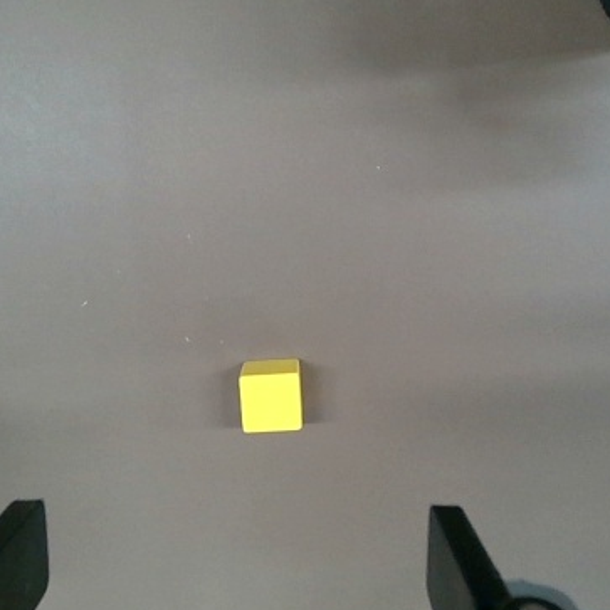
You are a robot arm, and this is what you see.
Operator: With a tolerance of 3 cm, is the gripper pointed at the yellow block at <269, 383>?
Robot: No.
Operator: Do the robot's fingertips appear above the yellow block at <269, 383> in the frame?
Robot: No.
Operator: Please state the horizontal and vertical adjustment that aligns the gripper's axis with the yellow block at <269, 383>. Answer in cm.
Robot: Right: 0.1 cm; down: 6.2 cm.
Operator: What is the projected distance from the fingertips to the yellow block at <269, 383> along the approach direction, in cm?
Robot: ~35.8 cm.
